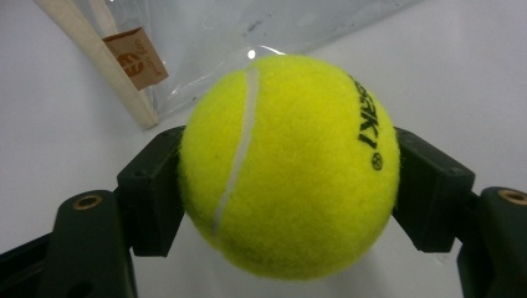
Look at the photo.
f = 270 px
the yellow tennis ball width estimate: 0.062 metres
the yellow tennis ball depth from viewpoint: 0.064 metres
